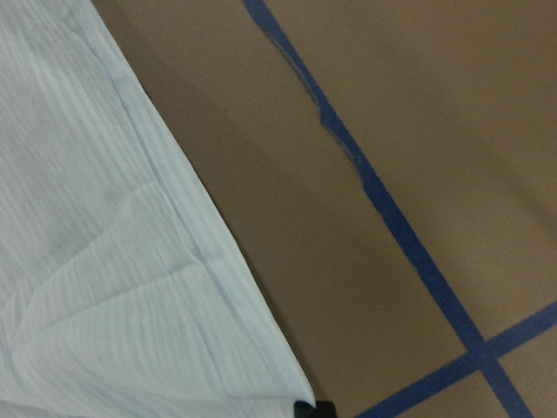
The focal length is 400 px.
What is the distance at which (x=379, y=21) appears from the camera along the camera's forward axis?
0.675 feet

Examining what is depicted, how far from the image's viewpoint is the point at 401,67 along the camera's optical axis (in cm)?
20.4

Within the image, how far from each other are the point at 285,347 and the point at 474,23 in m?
0.183

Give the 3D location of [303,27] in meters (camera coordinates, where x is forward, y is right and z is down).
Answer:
(0.210, 0.012, -0.094)

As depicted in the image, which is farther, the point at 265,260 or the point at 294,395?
the point at 265,260

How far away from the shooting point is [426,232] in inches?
7.98

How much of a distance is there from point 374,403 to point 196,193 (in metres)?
0.141

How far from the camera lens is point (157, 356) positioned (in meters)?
0.194

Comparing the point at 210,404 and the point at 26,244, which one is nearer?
the point at 210,404

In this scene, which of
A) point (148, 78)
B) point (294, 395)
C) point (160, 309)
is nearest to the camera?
point (294, 395)

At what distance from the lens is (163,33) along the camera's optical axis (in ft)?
0.720

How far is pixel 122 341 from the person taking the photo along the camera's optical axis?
0.197 m

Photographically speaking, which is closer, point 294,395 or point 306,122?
point 294,395

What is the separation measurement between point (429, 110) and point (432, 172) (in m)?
0.032

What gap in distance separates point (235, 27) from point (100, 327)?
170 millimetres

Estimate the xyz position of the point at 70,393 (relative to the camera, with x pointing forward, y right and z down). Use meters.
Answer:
(0.201, -0.105, 0.093)

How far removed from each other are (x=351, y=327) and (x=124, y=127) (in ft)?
0.519

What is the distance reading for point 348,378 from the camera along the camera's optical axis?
0.207m

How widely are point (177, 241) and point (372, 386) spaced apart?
0.406 feet

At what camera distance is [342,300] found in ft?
0.681

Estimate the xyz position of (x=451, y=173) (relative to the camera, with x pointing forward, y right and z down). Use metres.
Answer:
(0.201, 0.086, -0.017)

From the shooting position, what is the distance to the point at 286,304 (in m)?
0.211

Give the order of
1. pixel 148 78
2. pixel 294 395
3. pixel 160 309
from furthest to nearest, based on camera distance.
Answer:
pixel 148 78
pixel 160 309
pixel 294 395
